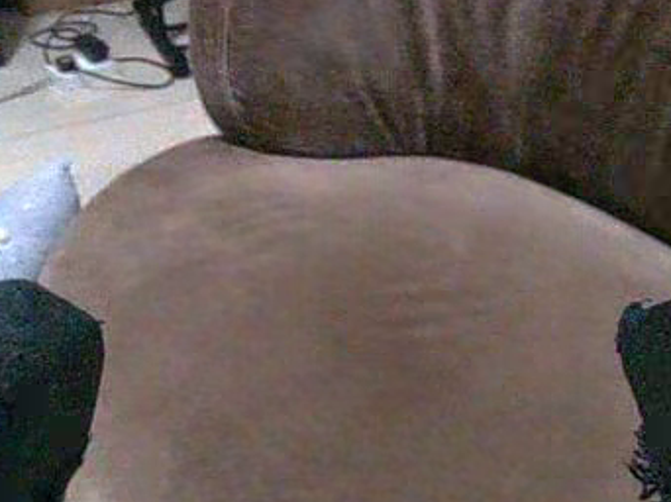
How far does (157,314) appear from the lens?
1.727 feet

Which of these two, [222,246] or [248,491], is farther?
[222,246]

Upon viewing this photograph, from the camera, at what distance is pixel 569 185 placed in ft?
2.343

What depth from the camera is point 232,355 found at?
492 mm

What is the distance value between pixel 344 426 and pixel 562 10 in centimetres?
41.4

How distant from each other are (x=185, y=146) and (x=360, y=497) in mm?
457

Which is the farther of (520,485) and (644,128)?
(644,128)

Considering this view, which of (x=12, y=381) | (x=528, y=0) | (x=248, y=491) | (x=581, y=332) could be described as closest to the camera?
(x=12, y=381)

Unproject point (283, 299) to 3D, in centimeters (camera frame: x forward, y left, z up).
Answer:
(53.2, 3.5, -3.2)

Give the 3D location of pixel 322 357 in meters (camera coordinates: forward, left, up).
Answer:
(0.490, 0.008, -0.066)

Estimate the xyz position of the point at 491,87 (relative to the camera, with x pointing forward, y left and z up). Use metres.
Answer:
(0.719, -0.139, 0.146)

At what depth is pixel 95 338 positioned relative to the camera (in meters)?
0.099

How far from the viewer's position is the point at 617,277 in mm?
601

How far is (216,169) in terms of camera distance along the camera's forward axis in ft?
2.321

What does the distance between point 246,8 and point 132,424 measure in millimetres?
387

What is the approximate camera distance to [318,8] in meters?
0.691

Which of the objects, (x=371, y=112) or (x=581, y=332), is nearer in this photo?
(x=581, y=332)

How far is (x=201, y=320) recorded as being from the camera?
1.694 feet

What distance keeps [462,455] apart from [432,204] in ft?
0.910

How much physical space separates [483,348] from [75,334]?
43.8 cm

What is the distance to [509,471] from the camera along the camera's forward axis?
432 mm

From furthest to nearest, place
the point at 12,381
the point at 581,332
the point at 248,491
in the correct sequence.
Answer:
the point at 581,332 → the point at 248,491 → the point at 12,381

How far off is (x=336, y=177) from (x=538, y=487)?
0.358 meters
